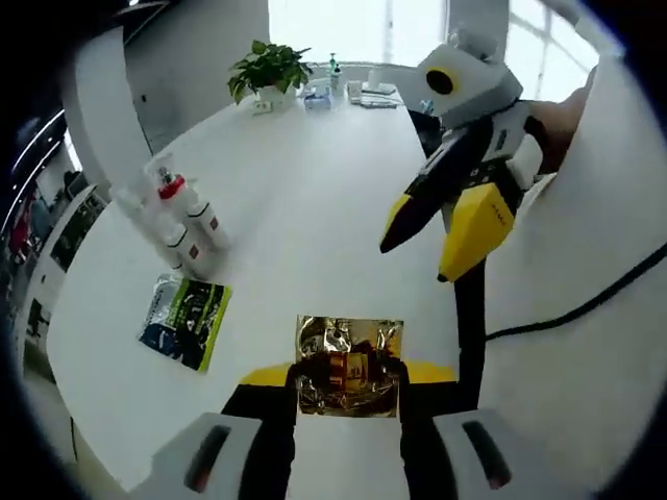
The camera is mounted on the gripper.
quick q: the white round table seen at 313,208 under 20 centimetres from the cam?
No.

